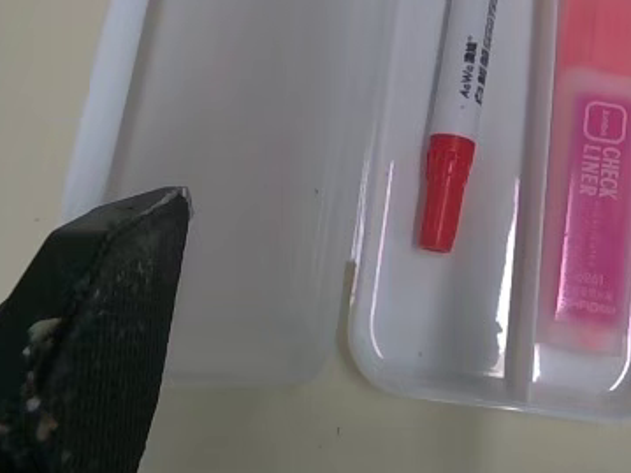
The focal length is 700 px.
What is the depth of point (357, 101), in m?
0.194
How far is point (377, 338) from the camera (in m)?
0.185
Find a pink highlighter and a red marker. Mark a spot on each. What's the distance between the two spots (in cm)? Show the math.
Pink highlighter: pixel (607, 36), depth ~ 19.3 cm
Red marker: pixel (466, 50), depth ~ 19.4 cm
Gap across the image ~ 3.9 cm
Depth gap = 19.4 - 19.3 = 0.1 cm
Straight-line distance = sqrt(gap across the image**2 + depth gap**2) = sqrt(3.9**2 + 0.1**2) = 3.9 cm
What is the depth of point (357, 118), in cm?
19.3
